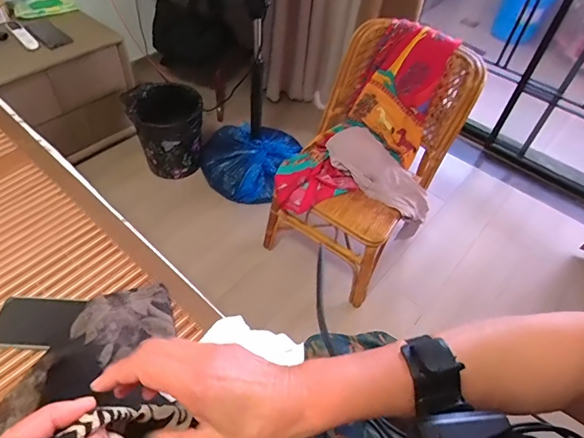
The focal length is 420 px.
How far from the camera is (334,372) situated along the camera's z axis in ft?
1.028

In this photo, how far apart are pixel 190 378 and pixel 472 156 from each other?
5.919 ft

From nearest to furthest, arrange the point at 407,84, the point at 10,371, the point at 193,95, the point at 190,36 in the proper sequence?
the point at 10,371 → the point at 407,84 → the point at 193,95 → the point at 190,36

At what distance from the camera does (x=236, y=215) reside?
1451 mm

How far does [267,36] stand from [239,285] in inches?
40.87

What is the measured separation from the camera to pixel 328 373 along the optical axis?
0.313m

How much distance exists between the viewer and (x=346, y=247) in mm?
1166

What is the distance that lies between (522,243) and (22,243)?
1728 millimetres

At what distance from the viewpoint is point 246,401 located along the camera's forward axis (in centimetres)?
29.3

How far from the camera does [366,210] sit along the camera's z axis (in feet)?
3.530

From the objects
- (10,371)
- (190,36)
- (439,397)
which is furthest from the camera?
(190,36)

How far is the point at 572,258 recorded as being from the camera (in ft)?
4.940

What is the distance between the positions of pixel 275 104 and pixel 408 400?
5.660 ft

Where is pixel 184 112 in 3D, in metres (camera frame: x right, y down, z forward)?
(-0.362, -0.360, 1.407)

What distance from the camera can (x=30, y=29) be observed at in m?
1.334

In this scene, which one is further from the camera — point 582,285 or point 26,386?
point 582,285

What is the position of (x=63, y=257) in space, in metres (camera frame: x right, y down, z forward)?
(-0.381, 0.065, 0.696)

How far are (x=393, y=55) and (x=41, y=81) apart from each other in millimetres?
1059

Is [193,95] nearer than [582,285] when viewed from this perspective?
Yes

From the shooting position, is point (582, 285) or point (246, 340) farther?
point (582, 285)

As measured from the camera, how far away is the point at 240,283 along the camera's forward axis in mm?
1514

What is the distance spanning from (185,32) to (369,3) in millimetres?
772

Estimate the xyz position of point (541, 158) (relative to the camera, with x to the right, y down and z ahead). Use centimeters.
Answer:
(103.2, -25.1, 172.6)
